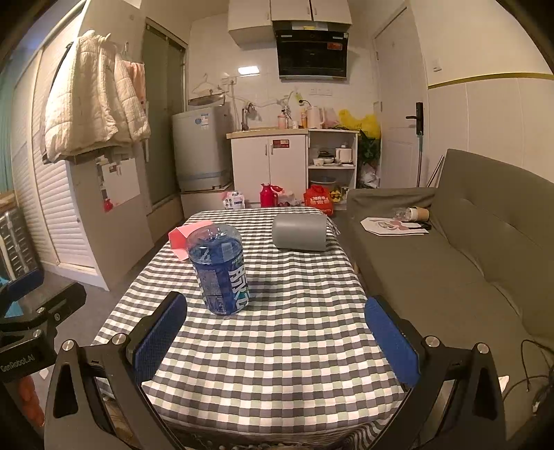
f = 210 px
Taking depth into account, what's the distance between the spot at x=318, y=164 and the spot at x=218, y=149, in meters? 0.962 meters
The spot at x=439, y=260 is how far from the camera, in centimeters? 67.3 centimeters
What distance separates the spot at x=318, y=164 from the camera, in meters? 1.981 meters
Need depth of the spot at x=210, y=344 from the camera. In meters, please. 0.223 meters
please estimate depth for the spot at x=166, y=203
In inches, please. 70.0 inches
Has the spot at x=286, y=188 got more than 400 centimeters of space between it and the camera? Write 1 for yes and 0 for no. 0
